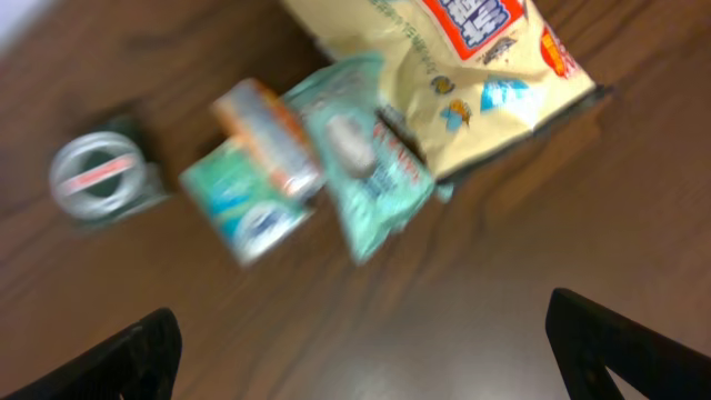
1. State the gripper-frame displacement from the fingertips to the larger snack bag @ <482, 76>. Use centimetres. No need to be exact.
8 centimetres to the right; 5 centimetres up; 16 centimetres forward
2. How far away from the fingertips is the teal packet @ <256, 217>, in centimetres? No need to be exact.
16 centimetres
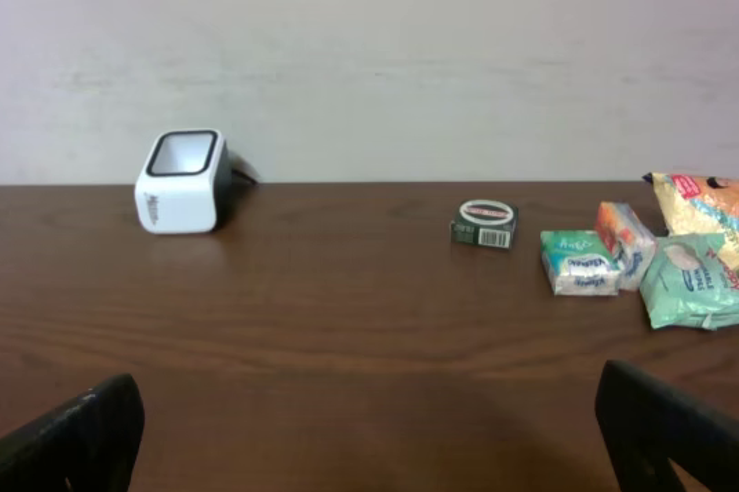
3. How far away from the fingertips is the teal packet @ <696, 295>, in centimetres? No need to be exact.
36 centimetres
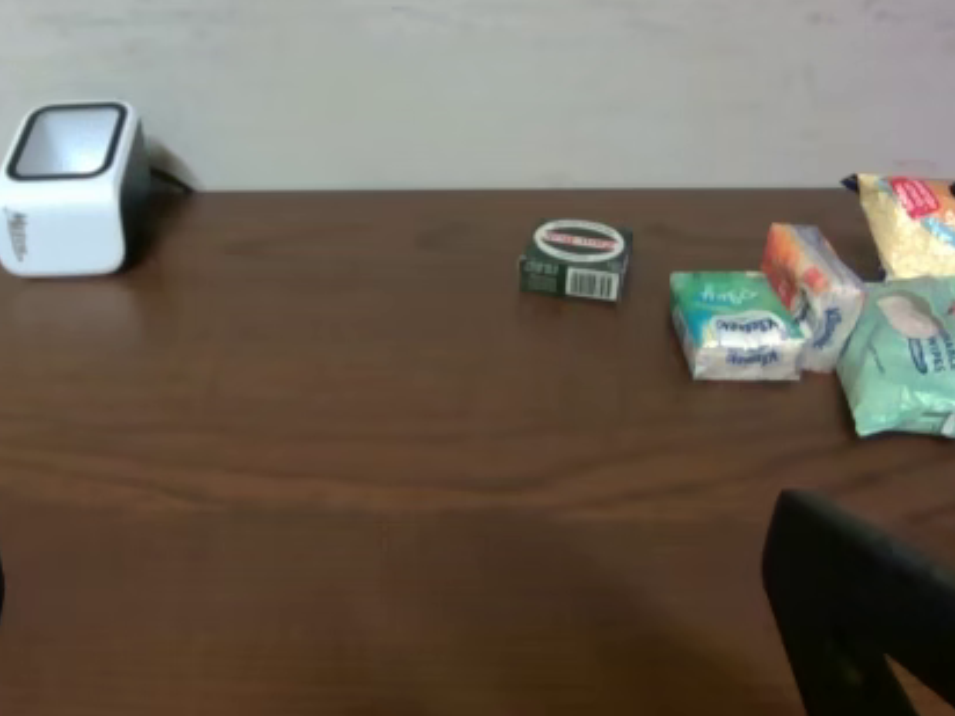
4. How far away from the fingertips is the dark green box @ <571, 265>, in centimetres? No need to be exact.
38 centimetres
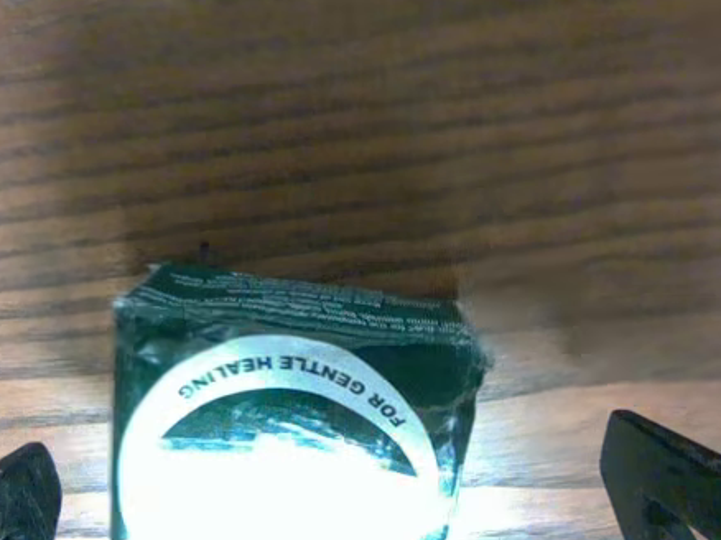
5. How far away from the fingertips is the teal packet @ <297, 382>, in centimetres? No need to be exact.
2 centimetres
